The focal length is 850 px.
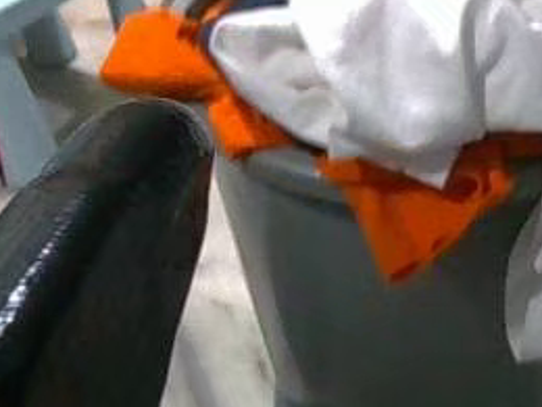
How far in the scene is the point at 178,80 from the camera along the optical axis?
439 mm

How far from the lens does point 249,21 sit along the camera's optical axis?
387 mm

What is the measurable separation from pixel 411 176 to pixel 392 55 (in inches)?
2.04

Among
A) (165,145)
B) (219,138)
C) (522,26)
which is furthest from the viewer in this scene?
(219,138)

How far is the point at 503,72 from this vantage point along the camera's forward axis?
31.5cm

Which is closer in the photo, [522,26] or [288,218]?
[522,26]

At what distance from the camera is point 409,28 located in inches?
12.59

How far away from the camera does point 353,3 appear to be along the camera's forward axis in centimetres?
33.1

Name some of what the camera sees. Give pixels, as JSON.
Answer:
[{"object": "grey bin", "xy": [384, 326]}]

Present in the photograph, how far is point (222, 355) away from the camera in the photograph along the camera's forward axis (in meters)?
1.156

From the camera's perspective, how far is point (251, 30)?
385 mm

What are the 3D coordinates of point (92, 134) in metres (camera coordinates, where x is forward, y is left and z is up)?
(0.096, 0.019, 0.008)

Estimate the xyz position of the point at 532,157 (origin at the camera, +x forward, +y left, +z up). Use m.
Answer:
(0.364, -0.115, 0.019)

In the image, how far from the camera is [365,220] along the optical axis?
0.357 m

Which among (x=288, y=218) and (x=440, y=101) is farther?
(x=288, y=218)

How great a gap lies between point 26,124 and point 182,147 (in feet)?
4.486

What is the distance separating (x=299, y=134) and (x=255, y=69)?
35 millimetres

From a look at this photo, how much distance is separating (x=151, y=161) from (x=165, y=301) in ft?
0.045
